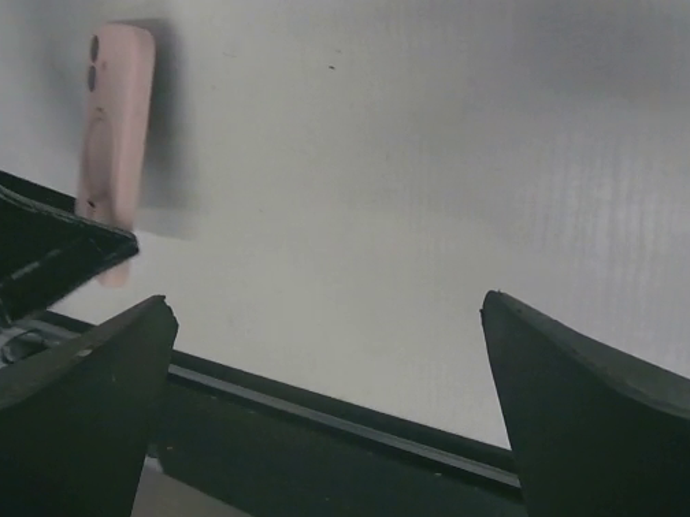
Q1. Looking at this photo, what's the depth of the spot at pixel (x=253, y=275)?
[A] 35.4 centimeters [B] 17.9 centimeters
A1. A

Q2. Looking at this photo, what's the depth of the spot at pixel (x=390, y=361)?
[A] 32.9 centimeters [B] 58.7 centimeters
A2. A

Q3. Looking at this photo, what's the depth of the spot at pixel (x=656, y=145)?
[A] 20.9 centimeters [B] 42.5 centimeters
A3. A

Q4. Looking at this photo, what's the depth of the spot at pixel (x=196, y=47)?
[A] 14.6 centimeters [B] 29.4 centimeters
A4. B

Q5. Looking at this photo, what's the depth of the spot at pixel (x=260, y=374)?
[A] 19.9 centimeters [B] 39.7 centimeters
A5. B

